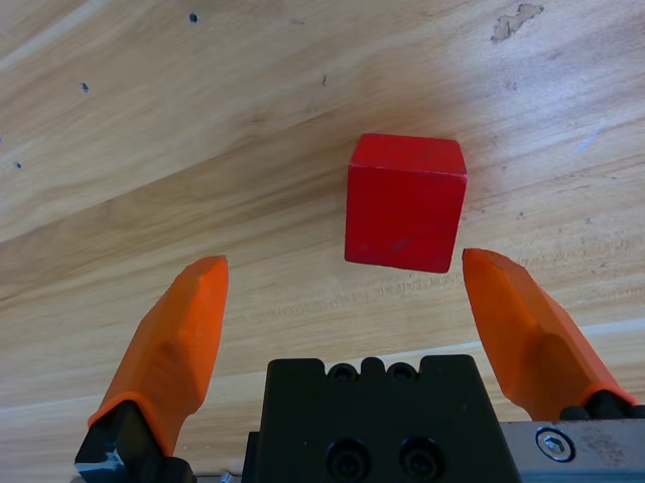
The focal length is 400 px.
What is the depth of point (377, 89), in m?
0.16
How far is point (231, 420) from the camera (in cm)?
30.0
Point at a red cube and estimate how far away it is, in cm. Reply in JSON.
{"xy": [405, 203], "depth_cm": 13.6}
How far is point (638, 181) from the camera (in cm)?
15.5
